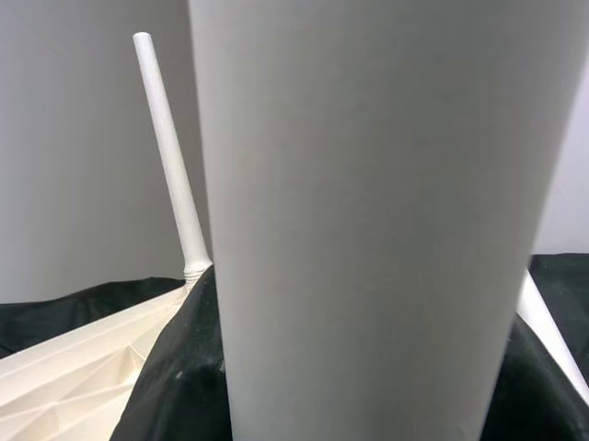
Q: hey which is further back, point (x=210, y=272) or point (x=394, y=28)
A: Point (x=210, y=272)
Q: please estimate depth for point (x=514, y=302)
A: Roughly 2.5 inches
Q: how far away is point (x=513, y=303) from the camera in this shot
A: Roughly 2.5 inches
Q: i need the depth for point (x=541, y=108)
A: Roughly 1.9 inches
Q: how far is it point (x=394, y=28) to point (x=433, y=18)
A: Roughly 0.2 inches
